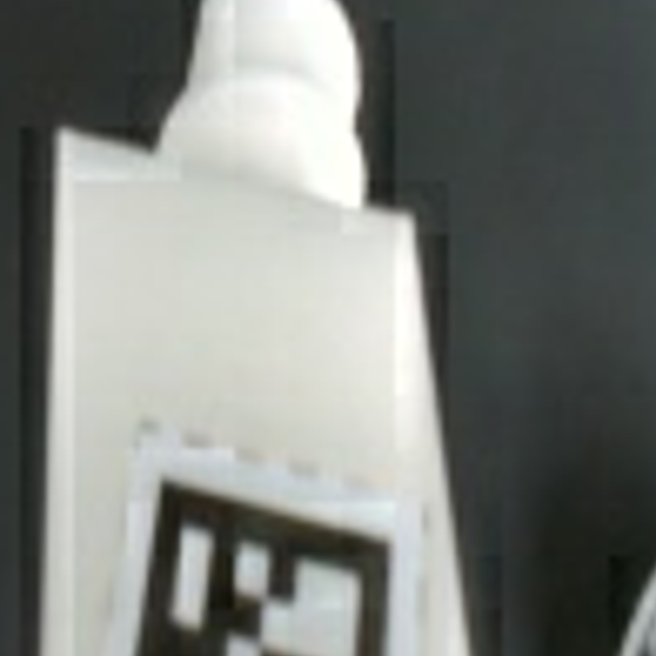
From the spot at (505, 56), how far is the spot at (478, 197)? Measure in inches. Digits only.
0.8
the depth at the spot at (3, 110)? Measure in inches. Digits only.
10.6
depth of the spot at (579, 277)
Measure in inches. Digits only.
11.0
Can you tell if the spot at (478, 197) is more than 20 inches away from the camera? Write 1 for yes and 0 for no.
0
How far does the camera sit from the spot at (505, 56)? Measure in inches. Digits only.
11.0
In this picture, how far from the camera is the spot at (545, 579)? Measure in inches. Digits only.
10.8
